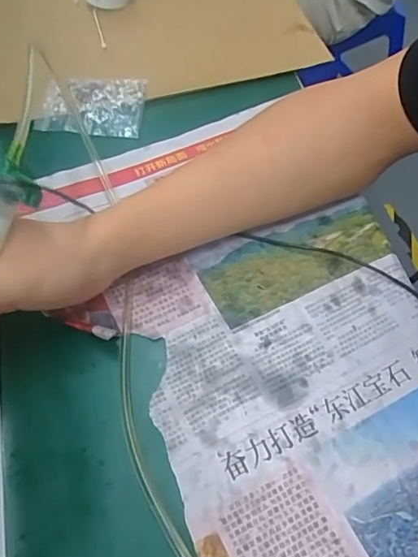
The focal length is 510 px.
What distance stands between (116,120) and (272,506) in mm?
359

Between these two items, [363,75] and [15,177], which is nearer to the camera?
[15,177]

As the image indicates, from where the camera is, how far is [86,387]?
0.338m

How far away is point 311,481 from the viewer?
0.300 meters

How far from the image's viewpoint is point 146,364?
0.348 metres

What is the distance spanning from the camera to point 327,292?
37.2 cm

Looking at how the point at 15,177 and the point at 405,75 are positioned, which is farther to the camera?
the point at 405,75

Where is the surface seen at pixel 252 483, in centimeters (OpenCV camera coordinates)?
(2.7, 12.5, 30.1)

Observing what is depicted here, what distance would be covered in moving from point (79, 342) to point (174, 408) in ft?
0.270

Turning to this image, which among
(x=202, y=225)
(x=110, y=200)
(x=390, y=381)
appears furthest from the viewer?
(x=110, y=200)

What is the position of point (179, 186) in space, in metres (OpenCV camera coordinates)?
(-0.019, -0.063, 0.355)

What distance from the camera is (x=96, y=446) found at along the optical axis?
0.320 meters

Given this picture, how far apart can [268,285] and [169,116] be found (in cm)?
20.3

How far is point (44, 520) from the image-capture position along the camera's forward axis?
296mm

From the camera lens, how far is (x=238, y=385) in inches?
13.17

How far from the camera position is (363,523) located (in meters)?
0.286

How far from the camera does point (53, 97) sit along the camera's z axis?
1.601ft

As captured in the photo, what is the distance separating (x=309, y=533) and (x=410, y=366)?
12.8 cm

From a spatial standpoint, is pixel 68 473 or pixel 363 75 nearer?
pixel 68 473

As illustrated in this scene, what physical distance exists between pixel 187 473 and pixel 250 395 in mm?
64

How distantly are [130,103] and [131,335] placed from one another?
242 mm

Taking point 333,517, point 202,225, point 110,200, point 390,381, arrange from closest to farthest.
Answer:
point 333,517 < point 390,381 < point 202,225 < point 110,200

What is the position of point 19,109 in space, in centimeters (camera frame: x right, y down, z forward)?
(-18.4, -16.5, 51.2)
